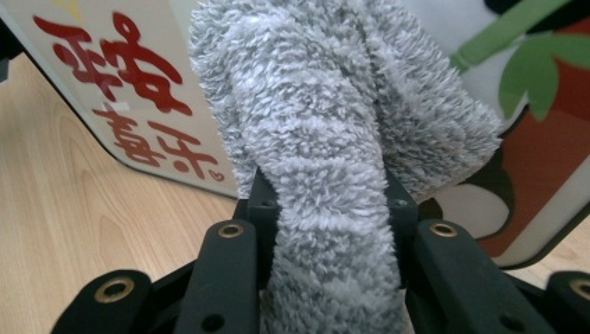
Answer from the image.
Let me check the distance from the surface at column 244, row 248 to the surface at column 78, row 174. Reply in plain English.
Straight-line distance, the surface at column 244, row 248 to the surface at column 78, row 174: 28.6 cm.
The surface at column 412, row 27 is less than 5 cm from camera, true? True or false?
false
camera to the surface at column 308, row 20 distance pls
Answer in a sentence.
The picture puts the surface at column 308, row 20 at a depth of 7.9 cm.
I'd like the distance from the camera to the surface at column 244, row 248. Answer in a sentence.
The picture puts the surface at column 244, row 248 at a depth of 6.6 cm.
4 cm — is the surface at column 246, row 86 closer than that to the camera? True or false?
false
